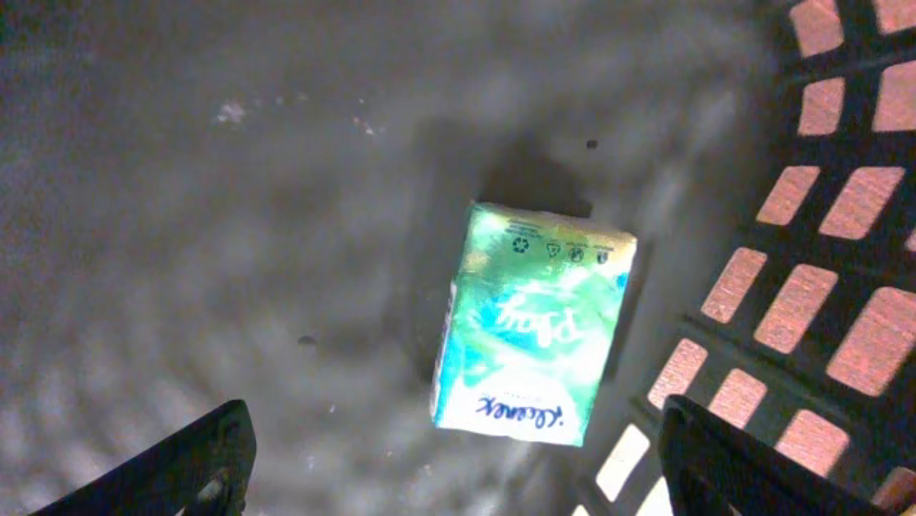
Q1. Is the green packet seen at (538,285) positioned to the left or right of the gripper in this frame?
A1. Should be right.

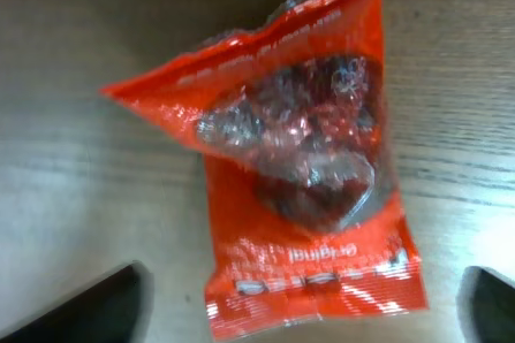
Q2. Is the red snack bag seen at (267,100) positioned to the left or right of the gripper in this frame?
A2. Should be left.

